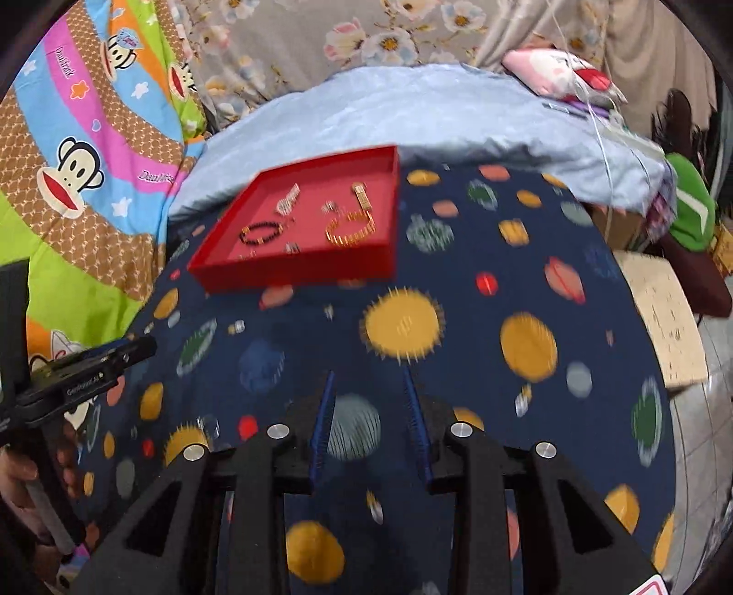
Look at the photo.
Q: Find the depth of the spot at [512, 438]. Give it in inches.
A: 6 in
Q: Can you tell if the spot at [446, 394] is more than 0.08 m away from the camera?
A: Yes
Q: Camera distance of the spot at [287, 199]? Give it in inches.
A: 16 in
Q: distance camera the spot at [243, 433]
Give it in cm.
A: 21 cm
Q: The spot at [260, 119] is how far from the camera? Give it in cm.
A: 80 cm
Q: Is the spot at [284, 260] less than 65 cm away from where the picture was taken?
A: Yes
